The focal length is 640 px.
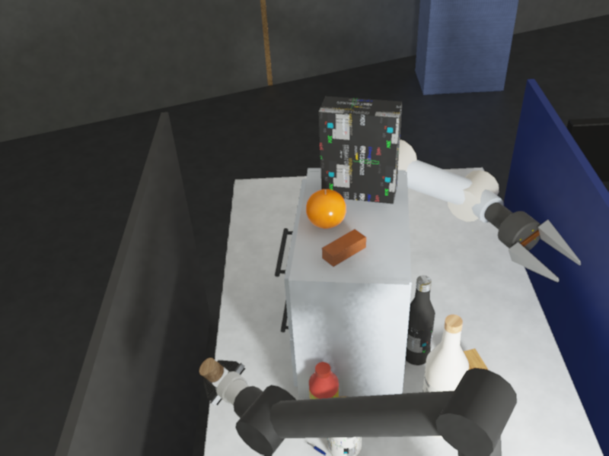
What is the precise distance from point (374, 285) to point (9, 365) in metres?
1.665

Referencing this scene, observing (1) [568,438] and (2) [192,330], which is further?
(2) [192,330]

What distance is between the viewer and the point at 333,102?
1.202 metres

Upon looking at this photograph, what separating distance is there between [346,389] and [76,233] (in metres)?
1.865

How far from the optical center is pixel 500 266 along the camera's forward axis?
1620 mm

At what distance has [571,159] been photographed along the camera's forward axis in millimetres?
1509

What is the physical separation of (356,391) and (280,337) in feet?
0.803

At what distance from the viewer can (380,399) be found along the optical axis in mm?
878

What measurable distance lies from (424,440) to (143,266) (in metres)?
0.734

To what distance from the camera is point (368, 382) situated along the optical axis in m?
1.285

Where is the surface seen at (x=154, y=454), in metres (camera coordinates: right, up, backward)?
(-0.355, -0.534, -1.500)

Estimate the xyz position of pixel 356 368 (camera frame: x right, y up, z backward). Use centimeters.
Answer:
(10.3, -28.0, -126.0)

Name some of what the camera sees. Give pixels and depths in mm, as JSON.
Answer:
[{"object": "cylinder", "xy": [212, 370], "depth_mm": 1170}, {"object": "block", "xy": [343, 248], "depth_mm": 1141}, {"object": "box", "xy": [360, 147], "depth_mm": 1208}, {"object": "bottle", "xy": [420, 323], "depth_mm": 1305}]

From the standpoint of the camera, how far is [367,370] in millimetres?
1260

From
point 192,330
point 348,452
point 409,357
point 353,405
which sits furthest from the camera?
point 192,330

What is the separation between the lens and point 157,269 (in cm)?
162.2

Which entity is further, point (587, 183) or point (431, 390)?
point (587, 183)

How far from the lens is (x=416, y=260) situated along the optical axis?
1.652 meters
